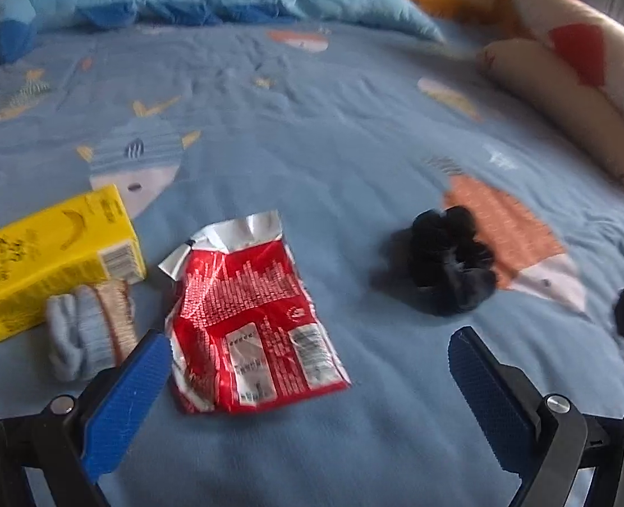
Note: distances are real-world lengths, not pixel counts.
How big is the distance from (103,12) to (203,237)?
2.551 feet

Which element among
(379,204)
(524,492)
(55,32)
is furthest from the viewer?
(55,32)

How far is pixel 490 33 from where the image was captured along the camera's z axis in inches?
40.41

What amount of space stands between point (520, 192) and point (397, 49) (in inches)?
22.91

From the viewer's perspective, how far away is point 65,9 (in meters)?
0.50

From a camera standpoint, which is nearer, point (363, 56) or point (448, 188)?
point (448, 188)

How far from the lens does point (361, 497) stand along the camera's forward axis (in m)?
0.12

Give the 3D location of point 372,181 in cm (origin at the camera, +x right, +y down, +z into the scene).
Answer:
(5.4, -6.4, 29.9)

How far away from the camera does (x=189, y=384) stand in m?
0.15

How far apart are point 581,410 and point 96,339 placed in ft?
0.93

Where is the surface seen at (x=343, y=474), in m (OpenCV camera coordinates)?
(0.014, 0.099, 0.132)

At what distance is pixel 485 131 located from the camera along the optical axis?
1.514 feet

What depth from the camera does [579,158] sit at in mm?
494

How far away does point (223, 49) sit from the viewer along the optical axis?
536mm

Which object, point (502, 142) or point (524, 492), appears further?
point (502, 142)

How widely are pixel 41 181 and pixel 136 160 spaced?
0.09 metres

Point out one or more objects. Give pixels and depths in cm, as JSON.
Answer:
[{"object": "torn red snack wrapper", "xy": [247, 316], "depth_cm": 17.4}, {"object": "black scrunchie", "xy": [449, 268], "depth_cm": 20.3}, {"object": "quilt", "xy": [309, 131], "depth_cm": 35.0}, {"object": "yellow drink carton", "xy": [45, 263], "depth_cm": 13.8}, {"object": "small rolled sock", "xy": [90, 330], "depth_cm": 12.4}]

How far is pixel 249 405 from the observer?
0.14m
